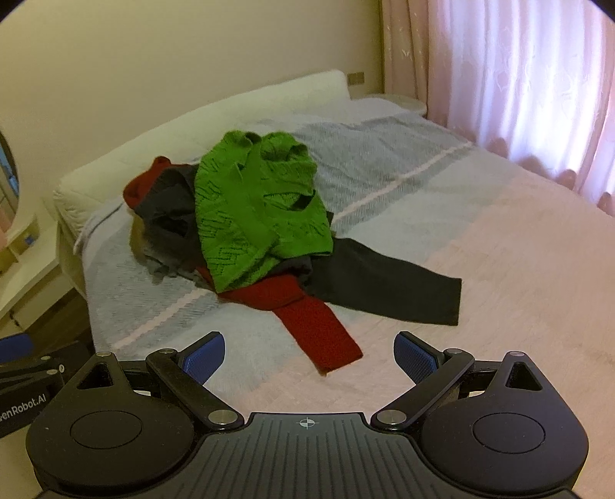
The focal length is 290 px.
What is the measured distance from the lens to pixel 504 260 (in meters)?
0.62

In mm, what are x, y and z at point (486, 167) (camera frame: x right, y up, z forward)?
(673, 381, 905)

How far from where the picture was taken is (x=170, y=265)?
59.5 cm

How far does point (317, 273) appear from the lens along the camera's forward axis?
646 mm

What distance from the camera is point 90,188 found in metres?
0.78

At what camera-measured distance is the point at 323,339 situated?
1.743 feet

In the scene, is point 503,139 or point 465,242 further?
point 503,139

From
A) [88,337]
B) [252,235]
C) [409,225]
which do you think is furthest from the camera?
[88,337]

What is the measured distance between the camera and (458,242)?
678mm

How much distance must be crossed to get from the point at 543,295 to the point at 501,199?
1.288ft

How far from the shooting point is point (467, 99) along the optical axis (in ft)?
4.40

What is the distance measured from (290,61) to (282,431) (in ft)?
5.29

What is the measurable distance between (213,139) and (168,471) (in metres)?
1.16

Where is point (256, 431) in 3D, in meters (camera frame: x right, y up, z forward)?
(-0.011, -0.035, 0.054)

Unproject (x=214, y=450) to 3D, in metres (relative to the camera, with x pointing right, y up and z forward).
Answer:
(-0.019, -0.037, 0.047)

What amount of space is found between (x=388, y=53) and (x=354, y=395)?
2.02 meters

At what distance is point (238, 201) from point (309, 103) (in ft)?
2.95

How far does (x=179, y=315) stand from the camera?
22.92 inches

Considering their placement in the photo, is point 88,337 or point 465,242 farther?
point 88,337

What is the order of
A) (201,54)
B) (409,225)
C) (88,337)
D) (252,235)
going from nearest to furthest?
(252,235)
(409,225)
(201,54)
(88,337)

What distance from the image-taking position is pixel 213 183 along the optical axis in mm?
561

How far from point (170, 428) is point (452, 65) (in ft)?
6.31

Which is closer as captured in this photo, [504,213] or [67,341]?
[504,213]
